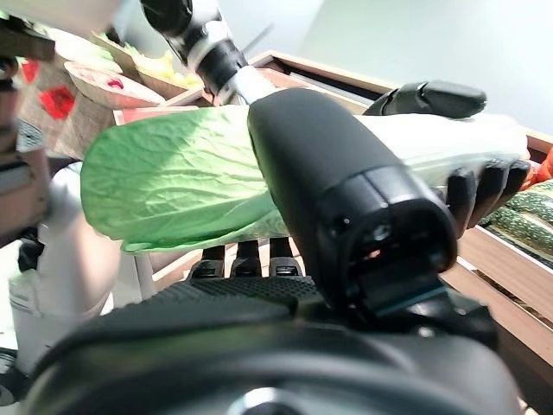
Give me the depth of the spot at [155, 282]. Give it in cm.
54.2 cm
The spot at [454, 100] and the spot at [115, 135]: which one is nearer to the camera?
The spot at [115, 135]
So how far away from us is the spot at [460, 153] in this picture, in cm?
16.9 cm
Which is more close to camera, the spot at [460, 137] or the spot at [157, 281]?
The spot at [460, 137]
Are the camera and the spot at [437, 109] separated by more than 11 cm?
Yep
what is distance between the spot at [155, 282] and the spot at [460, 153]
Give it in cm.
55.6 cm
From the spot at [437, 109], how far is the spot at [460, 137], in cm?
3.8 cm
